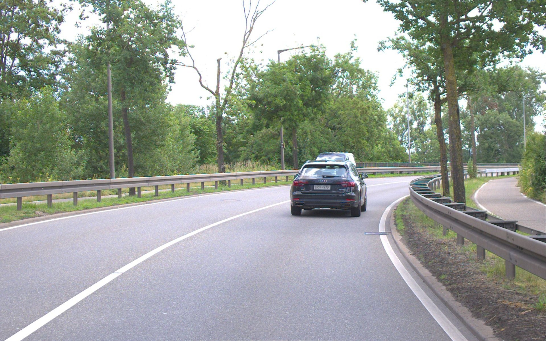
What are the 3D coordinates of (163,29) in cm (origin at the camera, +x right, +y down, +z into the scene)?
(-381, -482, 3429)

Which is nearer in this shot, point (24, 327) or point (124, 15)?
point (24, 327)

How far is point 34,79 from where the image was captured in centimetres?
6029

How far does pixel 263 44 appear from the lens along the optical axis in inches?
1793

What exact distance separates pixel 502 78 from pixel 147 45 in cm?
1200

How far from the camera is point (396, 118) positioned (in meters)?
78.5

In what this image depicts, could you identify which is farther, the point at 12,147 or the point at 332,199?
the point at 12,147

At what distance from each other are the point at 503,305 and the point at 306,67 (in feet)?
163

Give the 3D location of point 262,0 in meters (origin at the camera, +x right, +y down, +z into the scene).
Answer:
(-0.41, -7.70, 45.49)

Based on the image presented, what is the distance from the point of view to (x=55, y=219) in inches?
849

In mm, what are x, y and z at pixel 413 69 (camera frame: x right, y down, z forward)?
(4613, -3148, 31484)

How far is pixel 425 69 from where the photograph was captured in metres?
31.5

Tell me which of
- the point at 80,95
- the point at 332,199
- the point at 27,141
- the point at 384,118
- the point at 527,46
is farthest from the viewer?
the point at 384,118

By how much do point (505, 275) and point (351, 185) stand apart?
40.4 ft

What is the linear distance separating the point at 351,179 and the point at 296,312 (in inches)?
561

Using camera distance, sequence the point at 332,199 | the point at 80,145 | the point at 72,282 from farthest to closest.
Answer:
the point at 80,145 > the point at 332,199 > the point at 72,282

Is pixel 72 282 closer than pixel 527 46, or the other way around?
pixel 72 282

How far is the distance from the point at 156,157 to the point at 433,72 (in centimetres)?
2029

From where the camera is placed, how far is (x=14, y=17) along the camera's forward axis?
2266 inches

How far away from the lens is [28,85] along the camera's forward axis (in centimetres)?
5890

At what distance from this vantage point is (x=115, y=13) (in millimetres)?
33272

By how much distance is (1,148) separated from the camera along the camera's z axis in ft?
157

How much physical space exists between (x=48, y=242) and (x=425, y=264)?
21.3ft
